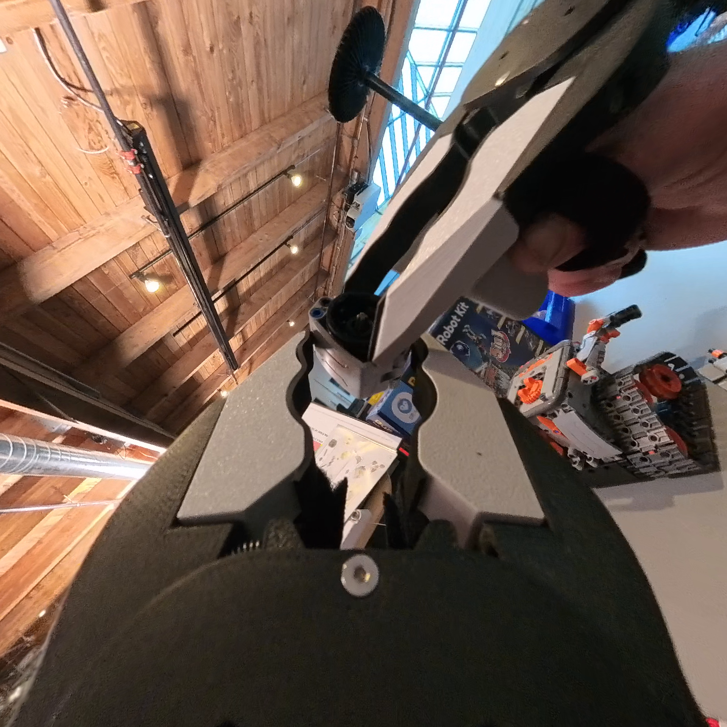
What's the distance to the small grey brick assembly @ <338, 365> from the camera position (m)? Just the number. 0.131
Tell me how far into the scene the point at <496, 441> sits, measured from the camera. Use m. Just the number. 0.078
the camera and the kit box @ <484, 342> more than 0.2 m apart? Yep
